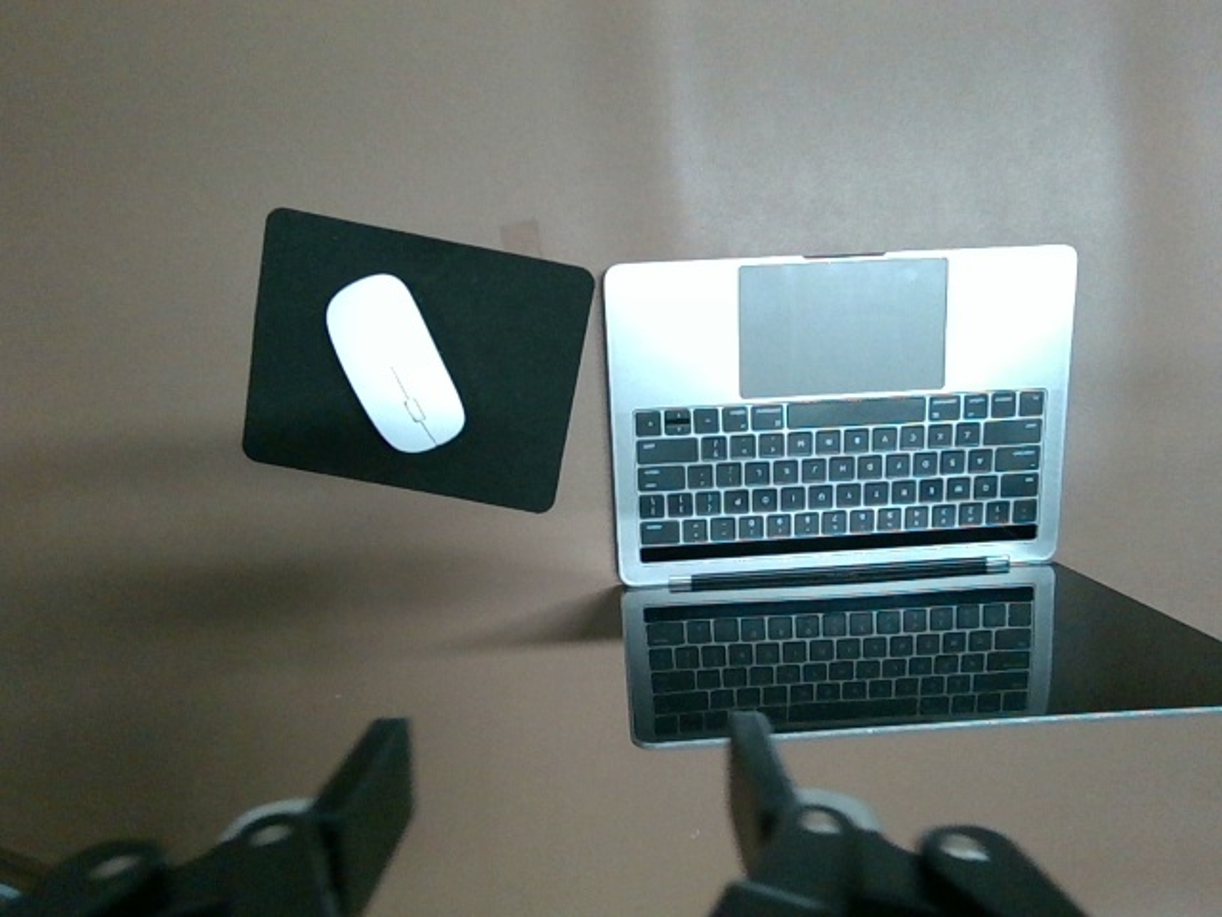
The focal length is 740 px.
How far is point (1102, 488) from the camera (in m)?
0.505
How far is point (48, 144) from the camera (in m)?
0.439
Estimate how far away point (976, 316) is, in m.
0.475
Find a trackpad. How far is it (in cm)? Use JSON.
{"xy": [825, 325], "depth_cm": 47.2}
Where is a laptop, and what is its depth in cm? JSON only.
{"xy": [842, 421], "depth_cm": 48.5}
